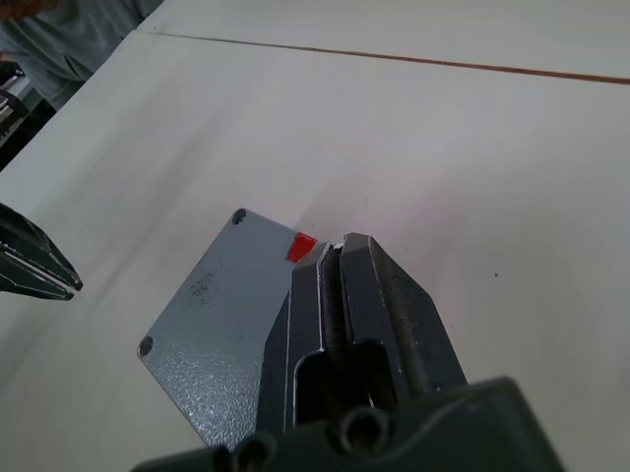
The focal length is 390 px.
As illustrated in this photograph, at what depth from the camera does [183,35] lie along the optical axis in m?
0.41

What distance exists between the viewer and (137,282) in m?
0.21

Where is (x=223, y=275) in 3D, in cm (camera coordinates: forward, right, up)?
(13.2, -3.2, -1.4)

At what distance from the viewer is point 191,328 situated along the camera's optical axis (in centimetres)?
12.3

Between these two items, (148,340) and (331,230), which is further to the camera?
(331,230)

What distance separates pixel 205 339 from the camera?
0.12m

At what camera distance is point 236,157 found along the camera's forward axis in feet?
0.82

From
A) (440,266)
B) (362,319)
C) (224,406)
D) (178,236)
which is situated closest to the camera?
(362,319)

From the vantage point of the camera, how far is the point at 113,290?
214mm

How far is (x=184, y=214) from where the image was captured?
232 mm

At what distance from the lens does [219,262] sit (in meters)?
0.14

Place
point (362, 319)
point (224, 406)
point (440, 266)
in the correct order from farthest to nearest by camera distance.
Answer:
point (440, 266) > point (224, 406) > point (362, 319)

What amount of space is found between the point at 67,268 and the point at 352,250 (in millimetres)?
155

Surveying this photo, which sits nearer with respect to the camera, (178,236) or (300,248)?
(300,248)

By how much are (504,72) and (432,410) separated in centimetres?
22.8

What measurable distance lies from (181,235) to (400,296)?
182 mm

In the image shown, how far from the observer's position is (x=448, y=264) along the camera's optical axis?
159 millimetres

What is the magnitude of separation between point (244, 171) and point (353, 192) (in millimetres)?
78

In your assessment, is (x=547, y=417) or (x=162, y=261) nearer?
(x=547, y=417)

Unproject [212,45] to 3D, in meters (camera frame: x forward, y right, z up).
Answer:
(0.368, -0.103, 0.183)

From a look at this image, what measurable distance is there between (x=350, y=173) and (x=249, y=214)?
7.8cm

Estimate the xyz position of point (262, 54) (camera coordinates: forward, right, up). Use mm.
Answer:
(325, -48, 153)

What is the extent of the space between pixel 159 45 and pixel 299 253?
389mm
